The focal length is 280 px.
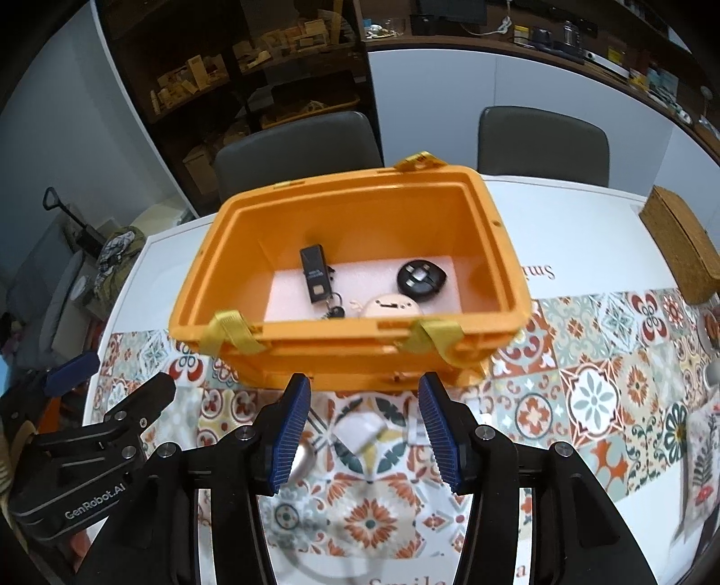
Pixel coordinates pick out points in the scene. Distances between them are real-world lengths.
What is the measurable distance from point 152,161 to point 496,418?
70.38 inches

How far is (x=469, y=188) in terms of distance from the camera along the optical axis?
0.252 metres

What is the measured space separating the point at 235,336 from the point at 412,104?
0.841 m

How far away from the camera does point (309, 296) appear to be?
1.087ft

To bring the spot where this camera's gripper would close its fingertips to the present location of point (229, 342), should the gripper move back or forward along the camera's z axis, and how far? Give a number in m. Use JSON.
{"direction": "forward", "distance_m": 0.061}

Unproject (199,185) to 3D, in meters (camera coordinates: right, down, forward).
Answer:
(-0.742, -0.559, 0.996)

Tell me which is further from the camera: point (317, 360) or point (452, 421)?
point (317, 360)

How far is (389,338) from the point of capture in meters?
0.179

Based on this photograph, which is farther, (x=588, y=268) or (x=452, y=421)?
(x=588, y=268)

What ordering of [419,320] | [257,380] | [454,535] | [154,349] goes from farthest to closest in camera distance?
[154,349] > [257,380] > [454,535] > [419,320]

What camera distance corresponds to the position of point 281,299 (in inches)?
14.54

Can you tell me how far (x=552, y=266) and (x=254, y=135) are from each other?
2.101 ft

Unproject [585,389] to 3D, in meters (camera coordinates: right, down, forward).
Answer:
(0.269, 0.097, 0.248)

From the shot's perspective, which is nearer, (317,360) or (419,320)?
(419,320)

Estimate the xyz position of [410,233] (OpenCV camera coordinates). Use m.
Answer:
(0.056, -0.093, 0.326)

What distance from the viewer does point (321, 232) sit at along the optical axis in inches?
13.01

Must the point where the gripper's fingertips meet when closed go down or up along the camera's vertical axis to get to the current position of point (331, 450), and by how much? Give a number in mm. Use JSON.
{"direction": "down", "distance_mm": 113}

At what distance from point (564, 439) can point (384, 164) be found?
90.5 cm

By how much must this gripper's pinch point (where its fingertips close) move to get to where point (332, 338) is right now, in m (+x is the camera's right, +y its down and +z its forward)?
(-0.021, -0.019, 0.047)

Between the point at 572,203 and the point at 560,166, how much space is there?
111 mm

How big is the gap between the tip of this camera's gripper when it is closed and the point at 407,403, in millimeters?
174

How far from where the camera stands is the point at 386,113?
69.1 centimetres

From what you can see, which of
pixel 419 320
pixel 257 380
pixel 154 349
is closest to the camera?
pixel 419 320

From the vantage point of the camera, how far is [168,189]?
1.209 m

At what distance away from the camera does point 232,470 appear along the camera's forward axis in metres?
0.060

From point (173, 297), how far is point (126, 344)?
149 mm

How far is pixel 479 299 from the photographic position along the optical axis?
24.5 centimetres
